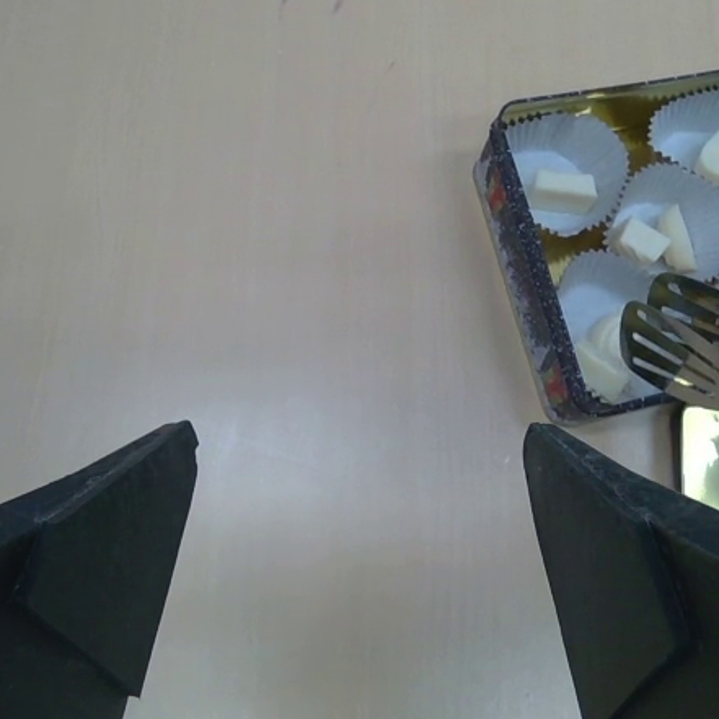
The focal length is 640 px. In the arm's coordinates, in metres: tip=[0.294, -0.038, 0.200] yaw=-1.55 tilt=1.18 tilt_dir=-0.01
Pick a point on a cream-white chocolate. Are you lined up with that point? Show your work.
Cream-white chocolate: pixel (679, 255)
Spot straight below the gripper: (343, 501)
Offset right in the picture ≈ 0.184 m
Offset up in the picture ≈ 0.133 m
Picture right, in the arm's axes = (cos(yaw), sin(yaw)) = (cos(-1.55), sin(-1.55)) = (0.021, -1.000)
Picture up, in the arm's axes = (-sin(yaw), cos(yaw)) = (1.000, 0.021)
Move = offset right × picture right + offset up × picture up = 0.184 × (0.021, -1.000) + 0.133 × (1.000, 0.021) = (0.137, -0.181) m
Goal = tip + move = (0.294, -0.038) + (0.137, -0.181) = (0.431, -0.219) m
Length of the move = √(0.137² + (-0.181)²) = 0.227 m
Lined up (within 0.02 m)? 0.227 ≥ 0.02, so no
